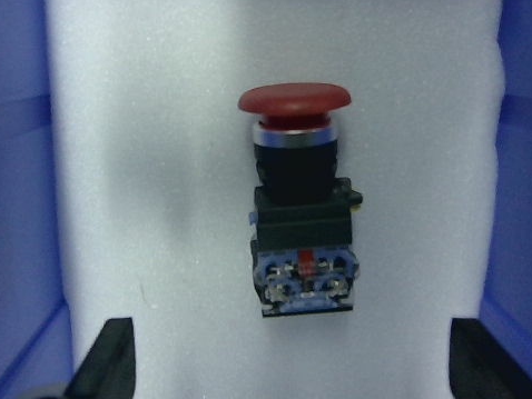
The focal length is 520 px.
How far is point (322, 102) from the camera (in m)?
0.164
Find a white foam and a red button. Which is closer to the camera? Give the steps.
White foam: at (160, 40), depth ≈ 19.3 cm
Red button: at (287, 107), depth ≈ 16.3 cm
Depths: 16.3 < 19.3
Closer: red button
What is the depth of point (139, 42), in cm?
19.3
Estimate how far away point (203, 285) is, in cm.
21.0
